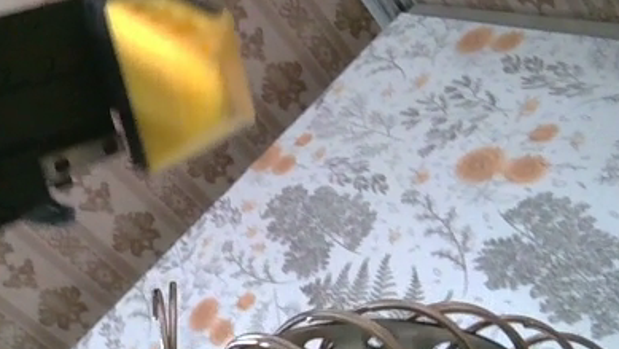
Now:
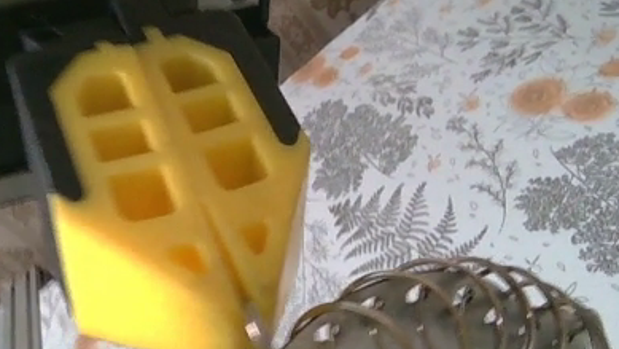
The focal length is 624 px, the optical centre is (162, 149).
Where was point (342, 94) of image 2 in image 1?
[301, 179]
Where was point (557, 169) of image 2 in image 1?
[507, 230]
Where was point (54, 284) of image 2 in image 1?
out of view
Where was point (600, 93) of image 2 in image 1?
[534, 157]
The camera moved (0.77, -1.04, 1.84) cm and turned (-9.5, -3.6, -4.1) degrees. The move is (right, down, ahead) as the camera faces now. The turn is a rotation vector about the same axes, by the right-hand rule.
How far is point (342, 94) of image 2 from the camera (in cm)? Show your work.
Same point in image 1: (301, 179)
Lens distortion: small
With the camera's turn undone = (301, 179) rotated by (9.5, 3.6, 4.1) degrees = (345, 86)
Disparity in y = 86 − 94 = -8 px, too small to triangulate
Depth ≈ 66.6 cm
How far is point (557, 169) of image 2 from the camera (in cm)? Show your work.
Same point in image 1: (507, 230)
Lens distortion: small
With the camera's turn undone = (507, 230) rotated by (9.5, 3.6, 4.1) degrees = (553, 154)
Disparity in y = 154 − 169 = -15 px
Pixels from centre = 154 − 149 = 5 px
Depth = (focal length × move down − pixels from centre × move ahead) / disparity = (624 × (-1.04) − 5 × 1.84) / (-15) = (-648.96 − 9.2) / (-15) = -658.16 / (-15) = 43.9 cm
